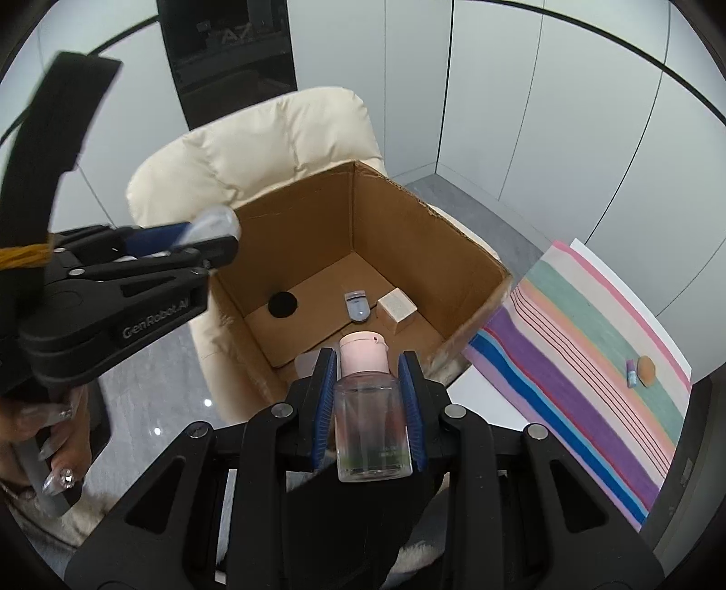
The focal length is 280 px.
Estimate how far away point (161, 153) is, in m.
0.354
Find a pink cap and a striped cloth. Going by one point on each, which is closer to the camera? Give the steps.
Pink cap: at (364, 354), depth ~ 11.1 cm
Striped cloth: at (590, 344), depth ~ 39.1 cm
Comparison: 11.1 < 39.1
Answer: pink cap
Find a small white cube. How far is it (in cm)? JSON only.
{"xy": [397, 310], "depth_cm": 43.7}
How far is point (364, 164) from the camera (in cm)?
39.7
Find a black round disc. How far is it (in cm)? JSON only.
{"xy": [282, 304], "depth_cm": 49.3}
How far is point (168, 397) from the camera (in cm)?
78.1
